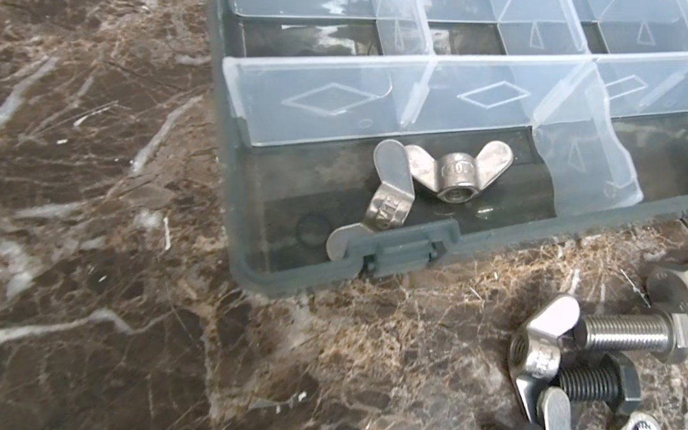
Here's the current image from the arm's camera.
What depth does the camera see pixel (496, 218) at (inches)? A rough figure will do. I'd say 8 inches.
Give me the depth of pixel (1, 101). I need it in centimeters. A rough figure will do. 20 centimeters.
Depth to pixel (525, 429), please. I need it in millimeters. Roughly 86 millimeters.
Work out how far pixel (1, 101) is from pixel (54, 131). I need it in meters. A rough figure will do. Best guess: 0.02 meters.
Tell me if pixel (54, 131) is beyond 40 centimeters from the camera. no
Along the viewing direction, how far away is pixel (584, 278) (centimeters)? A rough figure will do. Depth: 20 centimeters.
